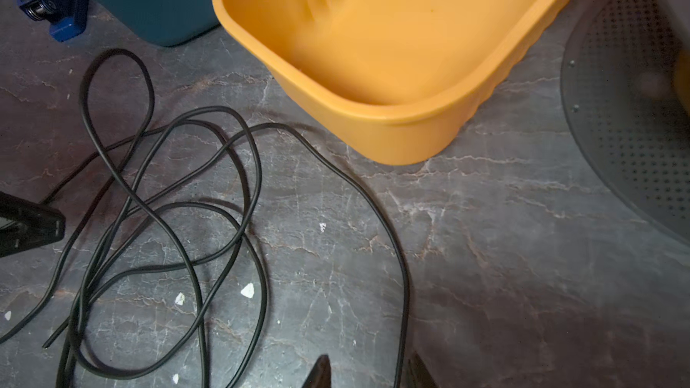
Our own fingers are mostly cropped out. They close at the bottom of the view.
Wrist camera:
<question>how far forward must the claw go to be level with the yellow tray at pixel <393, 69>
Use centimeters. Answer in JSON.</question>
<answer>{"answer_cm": 14.6}</answer>
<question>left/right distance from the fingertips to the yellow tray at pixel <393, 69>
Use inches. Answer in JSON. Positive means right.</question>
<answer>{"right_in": 0.9}</answer>
